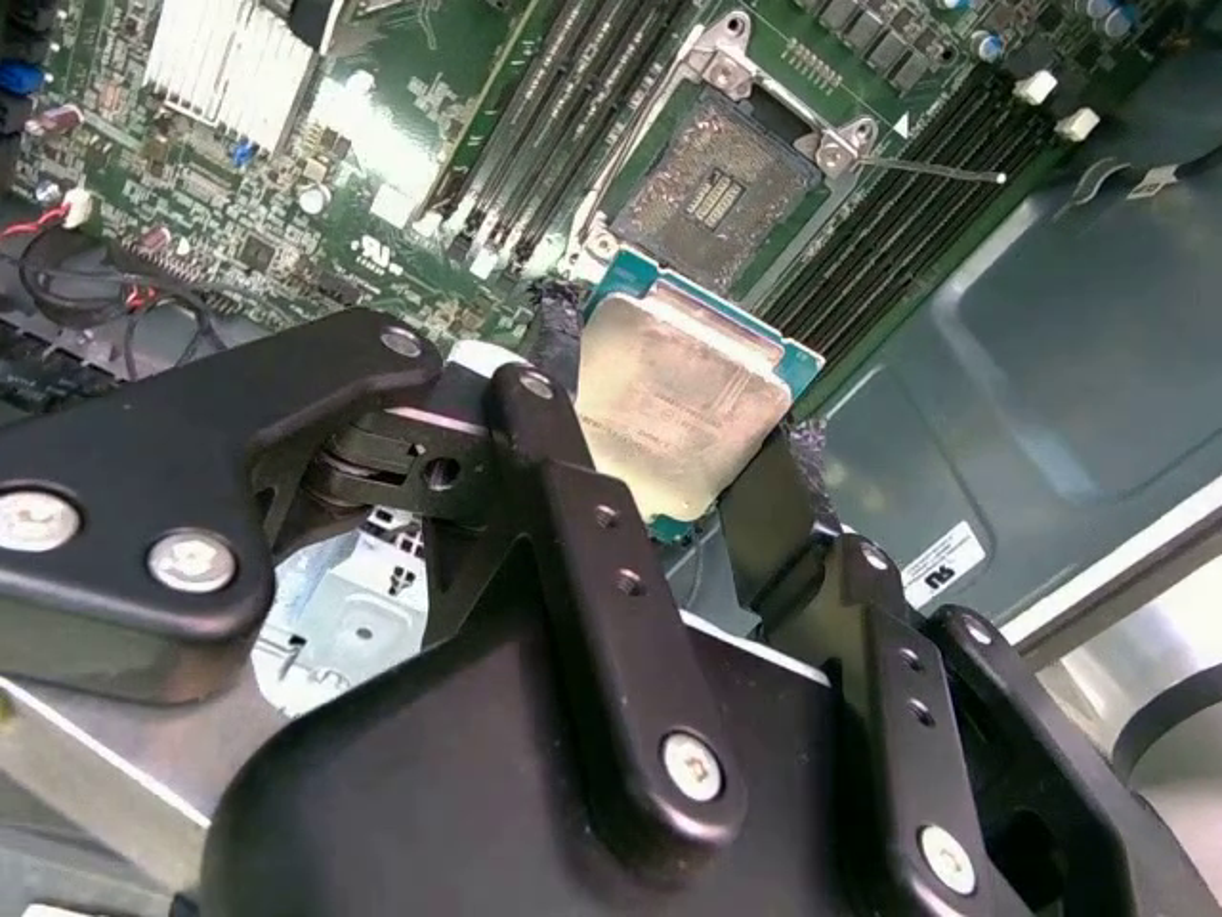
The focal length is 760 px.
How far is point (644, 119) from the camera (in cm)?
25.3
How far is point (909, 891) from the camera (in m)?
0.062
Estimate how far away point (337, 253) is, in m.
0.286
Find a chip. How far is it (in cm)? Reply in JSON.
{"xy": [728, 182], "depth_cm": 26.3}
